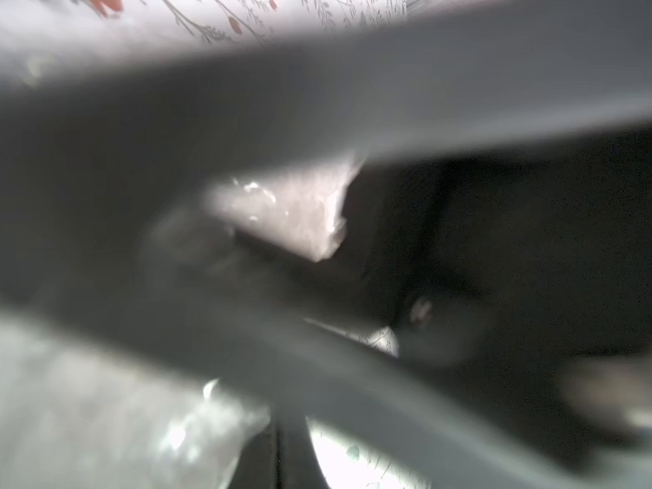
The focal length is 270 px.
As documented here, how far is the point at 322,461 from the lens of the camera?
135 mm

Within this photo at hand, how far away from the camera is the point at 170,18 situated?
3.52 inches

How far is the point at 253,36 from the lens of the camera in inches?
4.94

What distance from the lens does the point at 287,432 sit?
6.9cm

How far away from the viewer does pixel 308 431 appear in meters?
0.06

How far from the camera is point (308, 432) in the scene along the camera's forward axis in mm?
63
